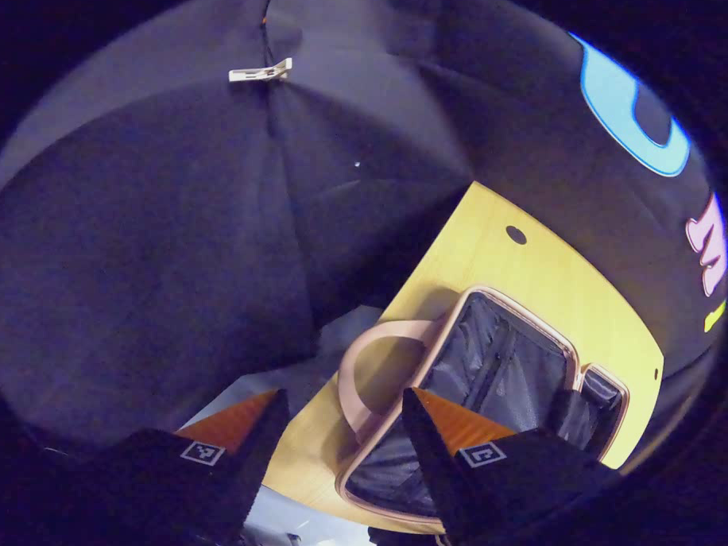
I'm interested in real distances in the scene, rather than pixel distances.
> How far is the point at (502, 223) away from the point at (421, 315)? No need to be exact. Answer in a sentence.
Taking depth into account, the point at (502, 223) and the point at (421, 315) are 33 cm apart.
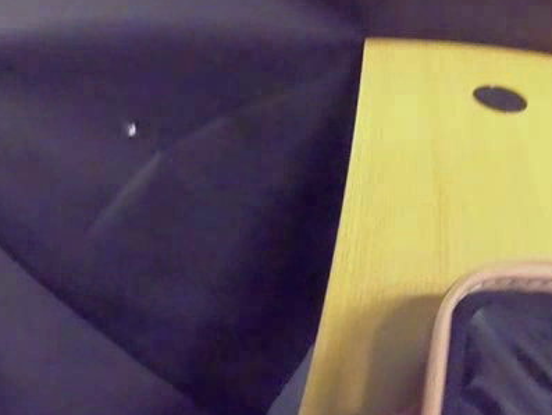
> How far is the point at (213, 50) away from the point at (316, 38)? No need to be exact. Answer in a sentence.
Taking depth into account, the point at (213, 50) and the point at (316, 38) are 13 cm apart.
